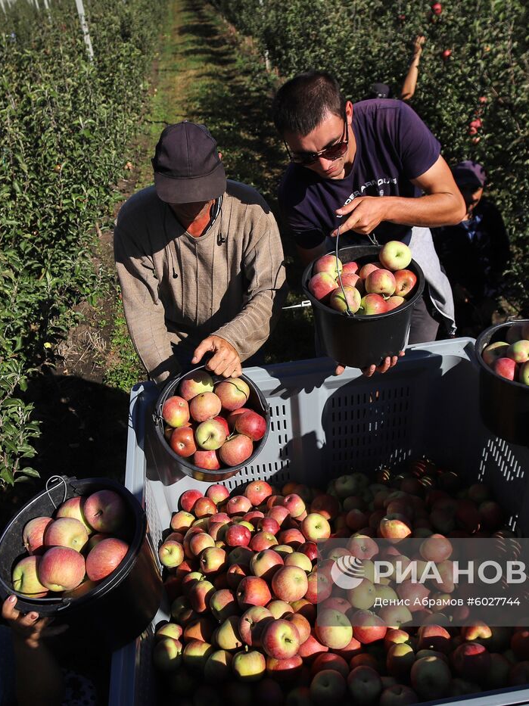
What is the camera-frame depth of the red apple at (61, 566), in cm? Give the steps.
Edge pixels: (37, 568), (85, 568)
Physical size across the line of sight ≈ 12.3 cm
Size in pixels = 85 − 37 = 48 px
Focal length ≈ 580 px
Depth = focal length × physical size ÷ size in pixels = 580 × 12.3 ÷ 48 = 148.6 cm
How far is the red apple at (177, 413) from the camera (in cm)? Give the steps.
Edge pixels: (176, 395), (176, 428)
Physical size across the line of sight ≈ 11.0 cm
Size in pixels = 428 − 395 = 33 px
Depth = focal length × physical size ÷ size in pixels = 580 × 11.0 ÷ 33 = 193.3 cm
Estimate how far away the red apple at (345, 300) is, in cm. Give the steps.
Edge pixels: (328, 300), (361, 300)
Physical size across the line of sight ≈ 11.4 cm
Size in pixels = 361 − 328 = 33 px
Depth = focal length × physical size ÷ size in pixels = 580 × 11.4 ÷ 33 = 200.4 cm
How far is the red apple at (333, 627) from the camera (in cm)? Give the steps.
Edge pixels: (335, 598), (335, 649)
Physical size across the line of sight ≈ 16.5 cm
Size in pixels = 649 − 598 = 51 px
Depth = focal length × physical size ÷ size in pixels = 580 × 16.5 ÷ 51 = 187.6 cm
